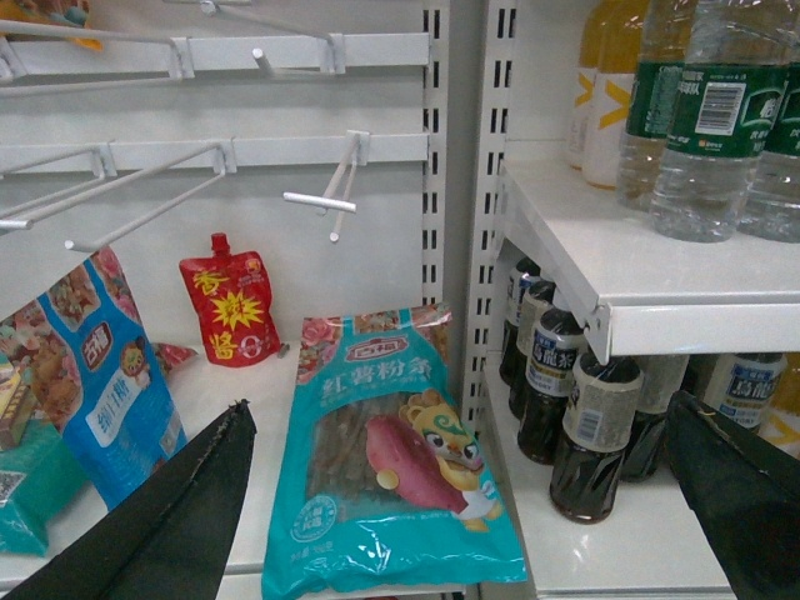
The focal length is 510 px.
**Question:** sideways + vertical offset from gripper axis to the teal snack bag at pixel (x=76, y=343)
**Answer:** 25.0 cm to the left, then 13.6 cm down

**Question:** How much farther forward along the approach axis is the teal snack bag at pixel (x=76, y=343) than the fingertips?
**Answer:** 22.8 cm

